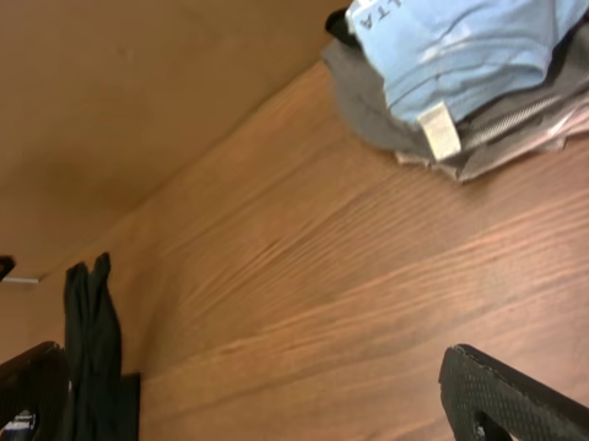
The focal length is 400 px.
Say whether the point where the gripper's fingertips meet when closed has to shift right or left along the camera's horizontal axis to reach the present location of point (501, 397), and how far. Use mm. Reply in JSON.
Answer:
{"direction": "right", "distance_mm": 48}

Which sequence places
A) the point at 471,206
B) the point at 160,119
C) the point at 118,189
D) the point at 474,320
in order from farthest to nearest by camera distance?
the point at 118,189
the point at 160,119
the point at 471,206
the point at 474,320

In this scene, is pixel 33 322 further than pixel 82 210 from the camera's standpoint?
Yes

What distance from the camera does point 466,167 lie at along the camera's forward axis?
18.11 inches

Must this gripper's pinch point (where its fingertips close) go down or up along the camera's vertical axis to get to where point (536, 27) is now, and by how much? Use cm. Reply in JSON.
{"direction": "up", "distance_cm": 19.9}

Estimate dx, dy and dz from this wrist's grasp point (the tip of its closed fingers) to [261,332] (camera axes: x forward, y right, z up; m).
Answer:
(0.492, -0.039, -0.131)

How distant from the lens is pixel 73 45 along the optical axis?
19.80 inches

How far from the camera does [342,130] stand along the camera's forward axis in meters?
0.599

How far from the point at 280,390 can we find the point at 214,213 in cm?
32.1

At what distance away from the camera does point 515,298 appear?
427 mm

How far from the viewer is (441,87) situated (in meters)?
0.385

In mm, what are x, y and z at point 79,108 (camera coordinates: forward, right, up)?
(591, -338, 177)

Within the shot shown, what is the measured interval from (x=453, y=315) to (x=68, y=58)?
1.929 feet

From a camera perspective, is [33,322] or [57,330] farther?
[33,322]

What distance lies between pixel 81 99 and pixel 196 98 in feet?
0.593

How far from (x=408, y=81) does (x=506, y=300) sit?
0.802ft

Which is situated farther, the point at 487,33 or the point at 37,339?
the point at 37,339

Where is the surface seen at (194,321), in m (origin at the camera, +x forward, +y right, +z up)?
(0.668, -0.172, -0.173)

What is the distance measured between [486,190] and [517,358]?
178 millimetres

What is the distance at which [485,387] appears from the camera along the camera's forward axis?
0.082m

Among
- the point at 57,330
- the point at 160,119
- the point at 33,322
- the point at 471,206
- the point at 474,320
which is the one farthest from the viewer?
the point at 33,322

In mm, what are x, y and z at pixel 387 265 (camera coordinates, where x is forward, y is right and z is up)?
(509, 113, -56)

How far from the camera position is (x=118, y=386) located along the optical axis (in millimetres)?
723

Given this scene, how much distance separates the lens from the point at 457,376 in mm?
93

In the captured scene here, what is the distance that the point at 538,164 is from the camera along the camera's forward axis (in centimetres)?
44.7

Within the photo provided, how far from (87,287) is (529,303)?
2.774 feet

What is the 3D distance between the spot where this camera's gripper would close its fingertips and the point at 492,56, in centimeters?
37.8
